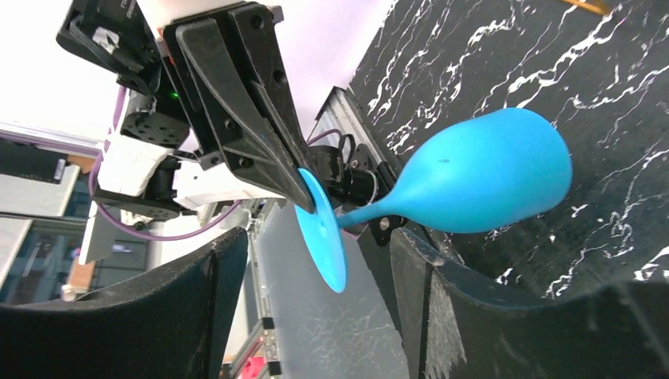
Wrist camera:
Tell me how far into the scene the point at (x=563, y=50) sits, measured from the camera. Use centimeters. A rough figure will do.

35 cm

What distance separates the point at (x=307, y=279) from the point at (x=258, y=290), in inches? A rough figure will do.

11 in

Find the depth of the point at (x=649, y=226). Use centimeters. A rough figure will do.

27 cm

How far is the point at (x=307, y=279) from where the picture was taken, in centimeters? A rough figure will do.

73 cm

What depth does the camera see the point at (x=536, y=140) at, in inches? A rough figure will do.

8 in

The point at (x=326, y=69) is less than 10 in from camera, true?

no

